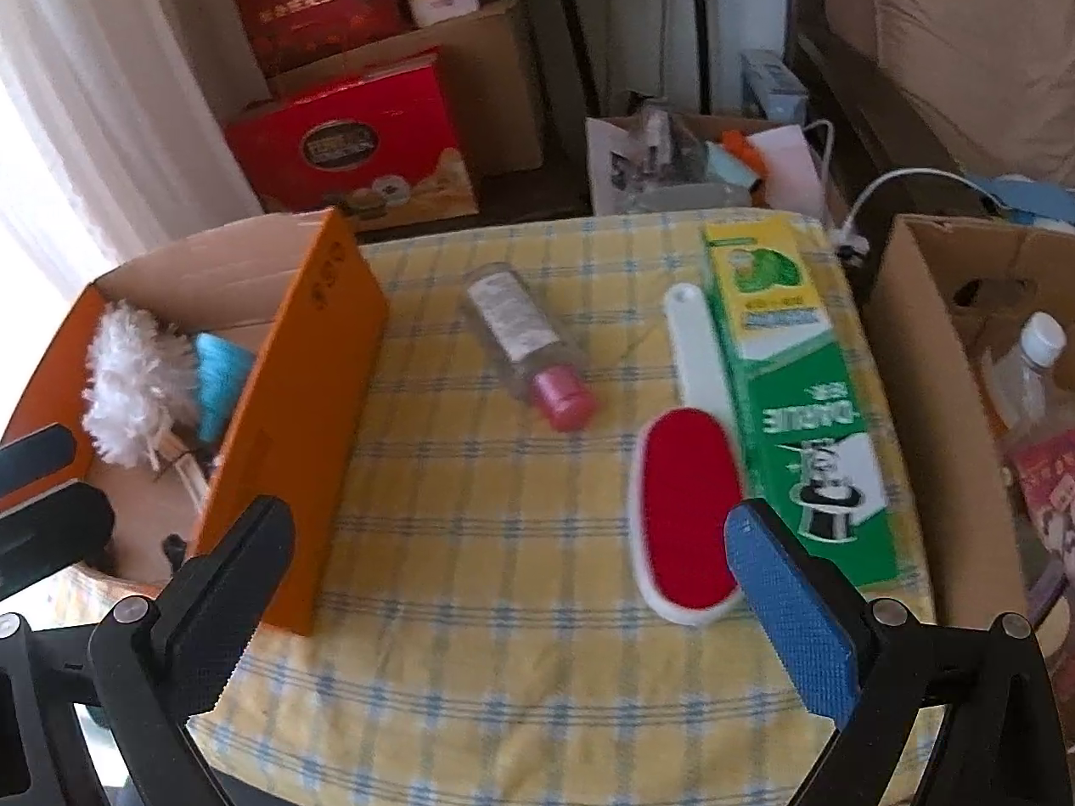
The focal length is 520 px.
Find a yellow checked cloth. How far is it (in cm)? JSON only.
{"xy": [487, 686], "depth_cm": 20.2}
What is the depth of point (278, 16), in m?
0.570
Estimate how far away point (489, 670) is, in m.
0.208
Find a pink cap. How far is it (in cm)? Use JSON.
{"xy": [567, 402], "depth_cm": 26.7}
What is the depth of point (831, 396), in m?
0.214
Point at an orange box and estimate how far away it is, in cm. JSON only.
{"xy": [312, 276], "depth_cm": 27.5}
